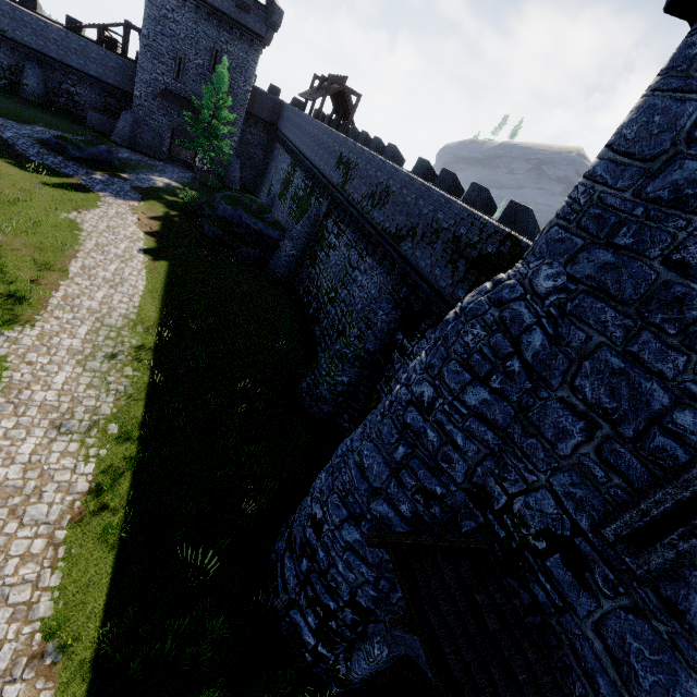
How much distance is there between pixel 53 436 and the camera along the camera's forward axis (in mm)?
9961

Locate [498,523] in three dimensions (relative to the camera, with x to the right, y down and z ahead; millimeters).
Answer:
(2402, 2804, 5590)

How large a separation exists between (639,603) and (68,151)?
36.7m

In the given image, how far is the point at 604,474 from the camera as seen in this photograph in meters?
4.47

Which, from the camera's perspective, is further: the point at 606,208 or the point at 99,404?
the point at 99,404

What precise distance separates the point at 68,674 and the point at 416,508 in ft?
24.1

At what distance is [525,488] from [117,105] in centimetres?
4953

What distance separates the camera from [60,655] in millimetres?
6777

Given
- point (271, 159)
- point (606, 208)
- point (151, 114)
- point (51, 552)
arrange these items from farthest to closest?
1. point (271, 159)
2. point (151, 114)
3. point (51, 552)
4. point (606, 208)

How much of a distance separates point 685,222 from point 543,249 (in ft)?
5.77

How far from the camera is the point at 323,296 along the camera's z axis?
2092 cm

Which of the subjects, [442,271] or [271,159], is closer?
[442,271]

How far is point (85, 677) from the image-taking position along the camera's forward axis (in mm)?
6730

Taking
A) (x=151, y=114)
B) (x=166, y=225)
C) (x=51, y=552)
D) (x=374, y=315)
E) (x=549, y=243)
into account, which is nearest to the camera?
(x=549, y=243)

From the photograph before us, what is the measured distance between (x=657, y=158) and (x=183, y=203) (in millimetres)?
31694

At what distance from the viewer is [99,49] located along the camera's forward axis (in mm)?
33312

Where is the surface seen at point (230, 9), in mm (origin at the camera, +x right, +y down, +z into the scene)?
(-10755, -30876, 31719)

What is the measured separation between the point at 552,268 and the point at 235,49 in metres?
42.2

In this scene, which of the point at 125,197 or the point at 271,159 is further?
the point at 271,159

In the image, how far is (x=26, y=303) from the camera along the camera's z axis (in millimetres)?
13281

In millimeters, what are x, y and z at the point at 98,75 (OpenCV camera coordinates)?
(-24653, -26909, 34375)

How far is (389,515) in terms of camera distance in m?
6.94

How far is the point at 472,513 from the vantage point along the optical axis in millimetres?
6035
